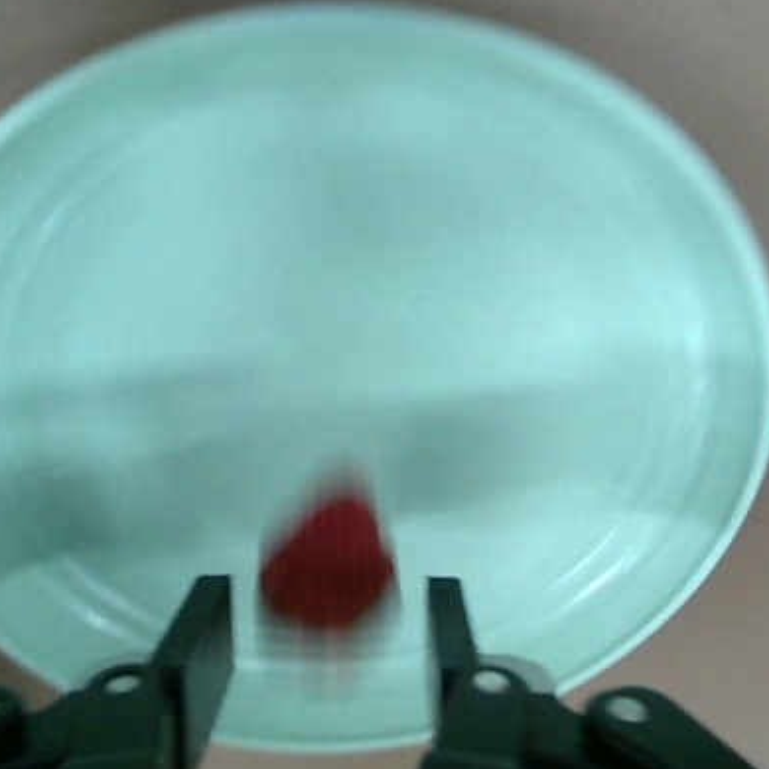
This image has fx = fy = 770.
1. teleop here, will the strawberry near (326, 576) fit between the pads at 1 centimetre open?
no
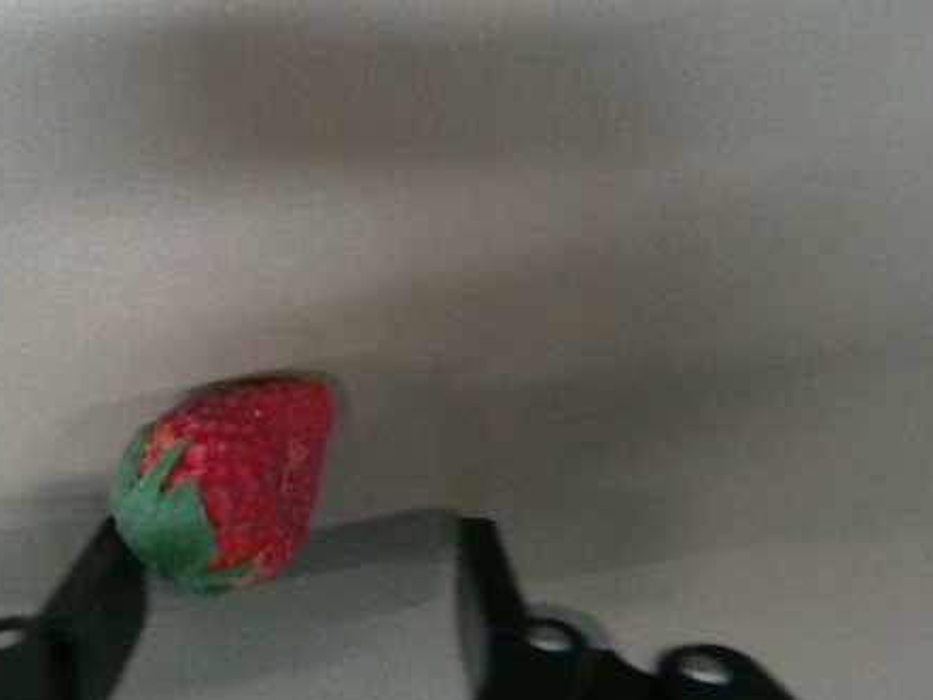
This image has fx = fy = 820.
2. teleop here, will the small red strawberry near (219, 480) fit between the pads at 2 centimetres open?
no
